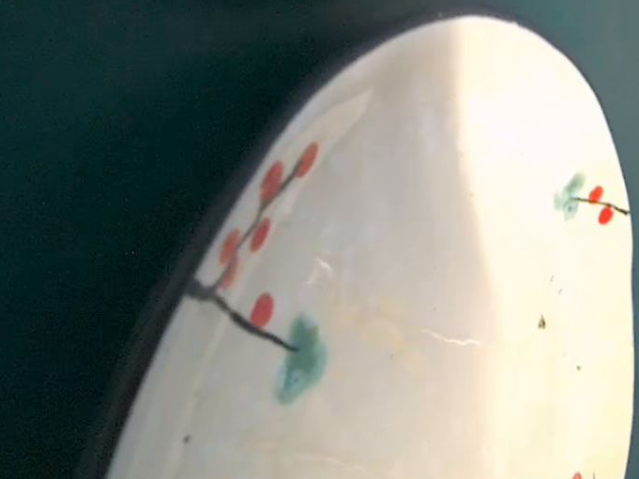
**Identify whichever of the point at (383, 453) and the point at (488, 437) lies farther from the camera.**
point at (488, 437)

**Could you tell me how far apart the point at (476, 68) and the point at (227, 11) really are, in cm?**
6

**What is the depth value of the point at (227, 11), in cm?**
10

**The point at (460, 36) to the point at (488, 437), how far, in cm?**
10

**Estimate depth: the point at (99, 291). I need it in cm.**
9

**How far away does the point at (476, 68) sit from the point where this was shot, in cm?**
13

**Can you tell if the point at (460, 36) is closer to the camera than the point at (212, 105)?**
No

**How distant is the point at (212, 105) from the point at (99, 291), in cm?**
3

